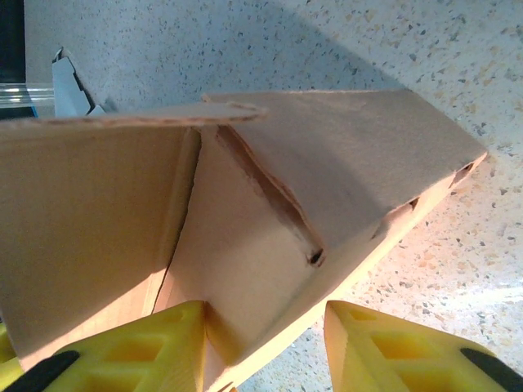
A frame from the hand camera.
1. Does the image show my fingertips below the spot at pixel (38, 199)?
Yes.
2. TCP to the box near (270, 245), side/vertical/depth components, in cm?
The fingertips will meet the box near (270, 245) after a gripper-frame move of 0.0 cm right, 3.3 cm up and 1.1 cm back.
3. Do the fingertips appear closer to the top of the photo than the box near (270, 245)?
No.
